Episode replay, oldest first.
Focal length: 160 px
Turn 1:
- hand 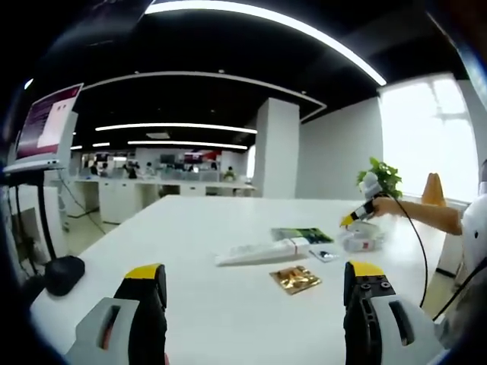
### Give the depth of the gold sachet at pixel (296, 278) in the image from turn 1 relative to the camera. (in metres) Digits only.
0.22

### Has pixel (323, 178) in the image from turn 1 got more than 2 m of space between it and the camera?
yes

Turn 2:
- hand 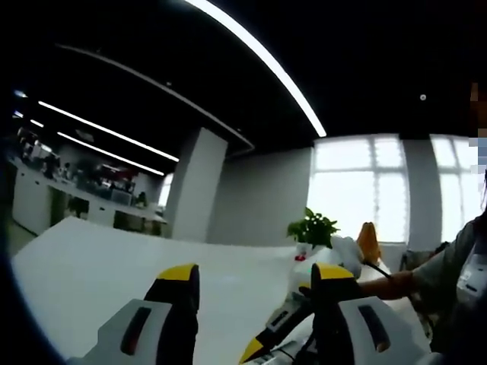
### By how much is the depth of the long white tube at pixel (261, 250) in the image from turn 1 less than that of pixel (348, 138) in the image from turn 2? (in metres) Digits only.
2.13

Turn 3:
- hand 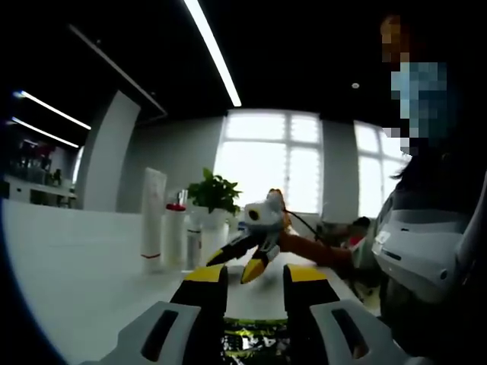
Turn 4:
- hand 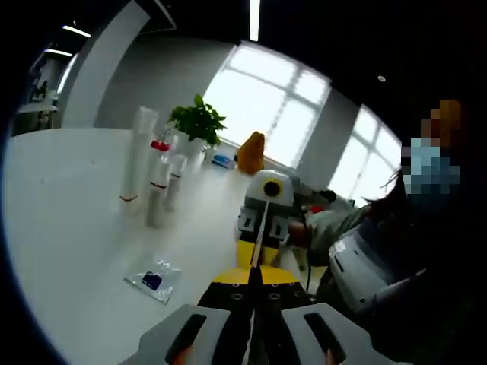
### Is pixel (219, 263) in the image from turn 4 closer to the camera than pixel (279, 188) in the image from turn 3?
yes

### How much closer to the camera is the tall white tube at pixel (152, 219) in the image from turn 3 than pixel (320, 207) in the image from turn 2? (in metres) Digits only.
2.22

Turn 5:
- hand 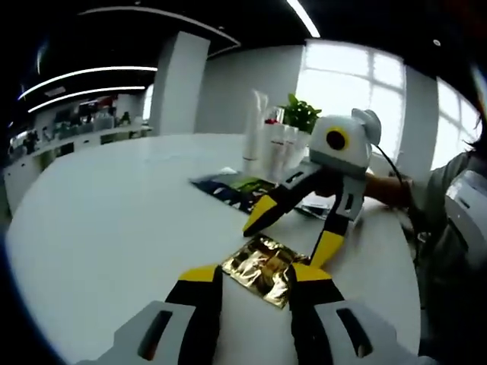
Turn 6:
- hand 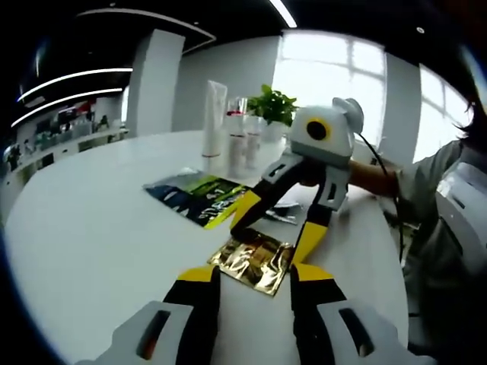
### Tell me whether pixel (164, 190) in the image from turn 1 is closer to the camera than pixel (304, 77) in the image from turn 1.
no

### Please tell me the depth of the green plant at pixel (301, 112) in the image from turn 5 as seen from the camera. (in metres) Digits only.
0.92

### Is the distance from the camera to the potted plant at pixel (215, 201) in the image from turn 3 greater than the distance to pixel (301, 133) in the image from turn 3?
no

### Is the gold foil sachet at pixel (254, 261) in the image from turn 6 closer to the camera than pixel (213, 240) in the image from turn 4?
yes

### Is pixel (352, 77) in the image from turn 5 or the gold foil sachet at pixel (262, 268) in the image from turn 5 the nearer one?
gold foil sachet at pixel (262, 268) in the image from turn 5

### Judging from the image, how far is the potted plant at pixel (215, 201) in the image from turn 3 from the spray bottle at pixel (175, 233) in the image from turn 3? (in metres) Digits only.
0.67

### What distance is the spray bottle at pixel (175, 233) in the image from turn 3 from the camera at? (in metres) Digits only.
0.31

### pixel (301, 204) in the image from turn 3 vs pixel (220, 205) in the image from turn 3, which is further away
pixel (301, 204) in the image from turn 3

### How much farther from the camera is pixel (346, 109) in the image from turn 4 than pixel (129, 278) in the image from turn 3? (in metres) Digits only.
1.97

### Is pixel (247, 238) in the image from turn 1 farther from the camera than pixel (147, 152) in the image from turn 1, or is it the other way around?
pixel (147, 152) in the image from turn 1

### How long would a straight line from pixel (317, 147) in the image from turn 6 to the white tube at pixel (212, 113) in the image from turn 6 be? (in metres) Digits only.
0.21

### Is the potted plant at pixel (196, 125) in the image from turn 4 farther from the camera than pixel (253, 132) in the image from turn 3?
no

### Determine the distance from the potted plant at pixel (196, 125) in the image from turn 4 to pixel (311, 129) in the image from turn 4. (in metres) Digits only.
1.97

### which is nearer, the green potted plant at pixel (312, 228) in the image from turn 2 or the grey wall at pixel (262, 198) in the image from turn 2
green potted plant

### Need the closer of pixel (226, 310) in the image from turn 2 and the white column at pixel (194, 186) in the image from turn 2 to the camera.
pixel (226, 310) in the image from turn 2

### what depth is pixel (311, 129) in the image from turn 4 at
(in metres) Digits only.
2.27

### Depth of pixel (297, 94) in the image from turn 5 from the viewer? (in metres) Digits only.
2.17

